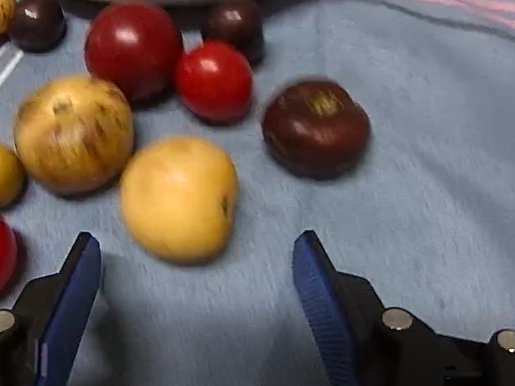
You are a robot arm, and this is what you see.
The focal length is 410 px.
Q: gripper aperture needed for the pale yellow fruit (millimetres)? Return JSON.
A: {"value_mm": 35}
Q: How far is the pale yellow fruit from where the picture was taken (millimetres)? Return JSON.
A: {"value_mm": 116}
